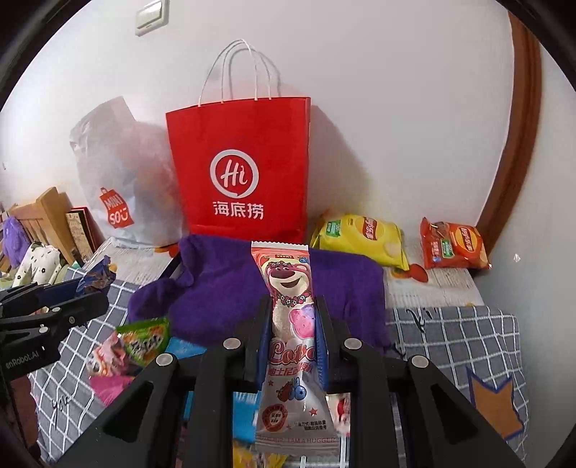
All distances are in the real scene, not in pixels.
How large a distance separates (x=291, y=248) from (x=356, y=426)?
0.370ft

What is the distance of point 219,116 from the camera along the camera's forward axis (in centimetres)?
27.3

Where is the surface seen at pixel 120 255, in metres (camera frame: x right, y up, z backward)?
(-0.399, -0.024, -0.398)

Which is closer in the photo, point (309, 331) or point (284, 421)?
point (284, 421)

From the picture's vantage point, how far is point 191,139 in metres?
0.297

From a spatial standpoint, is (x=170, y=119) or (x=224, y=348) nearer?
(x=224, y=348)

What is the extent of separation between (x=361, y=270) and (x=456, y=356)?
21.5 centimetres

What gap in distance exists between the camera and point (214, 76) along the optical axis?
305mm

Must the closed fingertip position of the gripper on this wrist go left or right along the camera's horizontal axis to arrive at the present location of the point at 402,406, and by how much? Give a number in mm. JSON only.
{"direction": "right", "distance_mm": 36}

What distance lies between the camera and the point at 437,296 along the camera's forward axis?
33.4 cm

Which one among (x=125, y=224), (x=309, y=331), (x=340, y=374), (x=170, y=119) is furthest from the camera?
(x=125, y=224)

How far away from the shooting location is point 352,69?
283 mm

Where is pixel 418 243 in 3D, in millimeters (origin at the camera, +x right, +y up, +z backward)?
(292, 3, -458)

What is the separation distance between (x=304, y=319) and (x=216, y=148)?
301 millimetres

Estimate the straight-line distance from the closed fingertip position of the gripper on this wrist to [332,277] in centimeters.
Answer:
24.0

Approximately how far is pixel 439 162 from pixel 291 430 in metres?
0.495

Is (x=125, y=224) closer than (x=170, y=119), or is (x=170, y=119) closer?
(x=170, y=119)

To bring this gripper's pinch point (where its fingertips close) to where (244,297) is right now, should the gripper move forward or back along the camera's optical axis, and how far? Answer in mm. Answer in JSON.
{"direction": "forward", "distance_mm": 201}

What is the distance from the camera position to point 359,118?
343mm

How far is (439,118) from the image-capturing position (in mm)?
308

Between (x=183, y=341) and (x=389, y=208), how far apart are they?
0.454m

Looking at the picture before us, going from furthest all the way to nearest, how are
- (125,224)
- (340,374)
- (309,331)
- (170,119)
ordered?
(125,224)
(170,119)
(309,331)
(340,374)

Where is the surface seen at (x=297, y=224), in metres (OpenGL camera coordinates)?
(0.008, 0.034, -0.373)

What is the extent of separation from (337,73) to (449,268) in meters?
0.447

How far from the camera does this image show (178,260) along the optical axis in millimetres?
353

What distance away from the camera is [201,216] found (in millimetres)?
395

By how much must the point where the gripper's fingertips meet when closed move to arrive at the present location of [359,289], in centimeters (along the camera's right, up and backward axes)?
(10.1, -3.1, -19.3)
